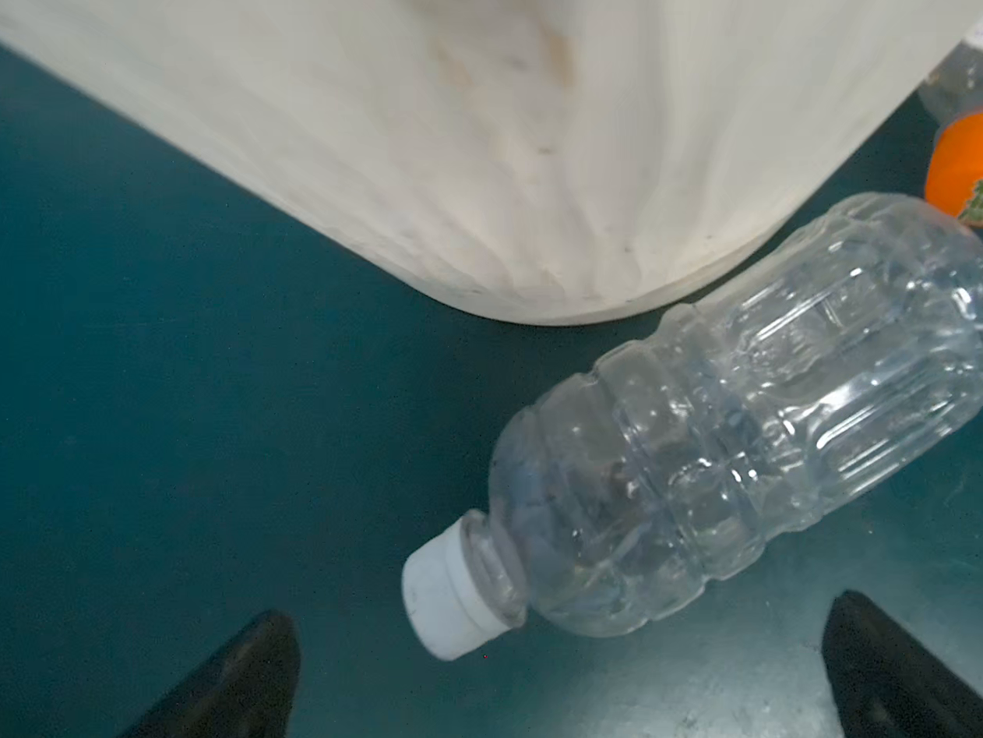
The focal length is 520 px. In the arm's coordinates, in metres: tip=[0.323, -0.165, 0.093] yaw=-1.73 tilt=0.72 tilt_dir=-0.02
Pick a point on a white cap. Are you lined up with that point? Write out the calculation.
White cap: at (452, 594)
Going straight down, the gripper lands at: (558, 596)
Offset right in the image: about -0.027 m
Offset up in the image: about -0.002 m
Image right, in the arm's axes = (cos(yaw), sin(yaw)) = (cos(-1.73), sin(-1.73)) = (-0.159, -0.987)
Image up, in the arm's axes = (-sin(yaw), cos(yaw)) = (0.987, -0.159)
Move = offset right * image right + offset up * image up = -0.027 * (-0.159, -0.987) + (-0.002) * (0.987, -0.159) = (0.002, 0.027) m
New position = tip + move = (0.323, -0.165) + (0.002, 0.027) = (0.325, -0.138) m
Length of the move = sqrt(0.002^2 + 0.027^2) = 0.027 m
Lined up (within 0.02 m)? 0.027 >= 0.02, so no
